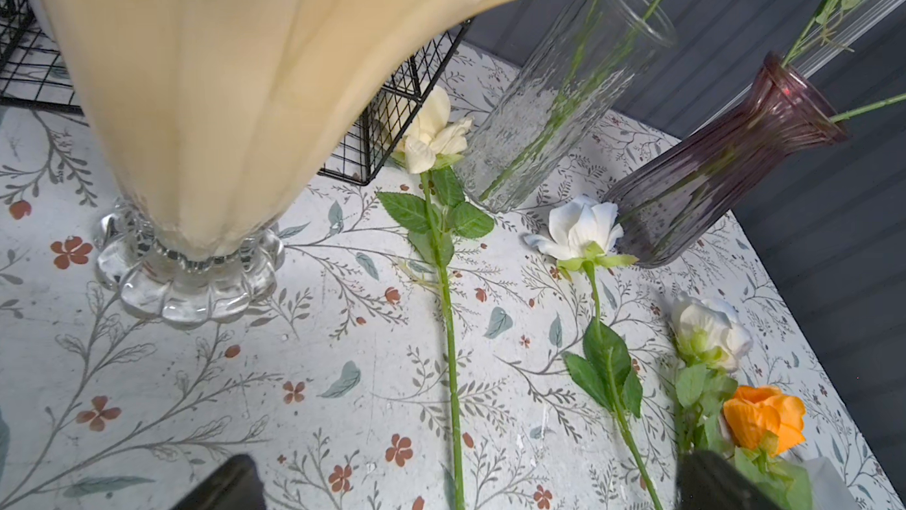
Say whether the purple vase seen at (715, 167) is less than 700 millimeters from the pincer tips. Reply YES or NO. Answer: YES
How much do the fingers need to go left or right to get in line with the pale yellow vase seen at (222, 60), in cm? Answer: 6.3 to the left
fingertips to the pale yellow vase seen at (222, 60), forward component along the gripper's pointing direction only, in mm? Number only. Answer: 56
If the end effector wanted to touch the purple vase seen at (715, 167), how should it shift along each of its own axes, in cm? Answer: 24.1 to the right / 5.5 down / 33.8 forward
